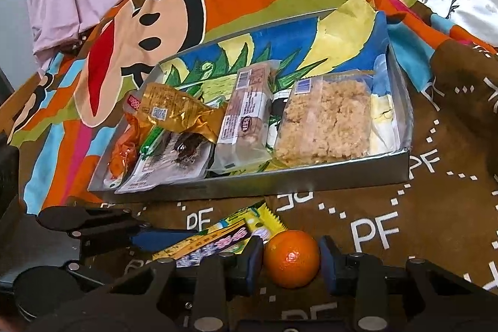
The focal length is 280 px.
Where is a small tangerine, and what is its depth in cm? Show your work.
Pixel: (292, 259)
Edge pixels: (292, 229), (292, 288)
Apparent span = 288 - 229 = 59 px
Actual span ≈ 2.8 cm
Depth = focal length × actual span / apparent span = 280 × 2.8 / 59 = 13.3 cm
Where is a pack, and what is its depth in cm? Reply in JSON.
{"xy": [213, 240], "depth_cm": 20.3}
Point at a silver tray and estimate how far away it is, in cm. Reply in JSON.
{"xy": [288, 180], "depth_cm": 20.1}
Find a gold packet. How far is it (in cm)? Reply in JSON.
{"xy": [176, 109], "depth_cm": 24.2}
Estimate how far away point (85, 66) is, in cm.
42.0
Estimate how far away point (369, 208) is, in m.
0.184
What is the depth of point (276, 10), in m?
0.387
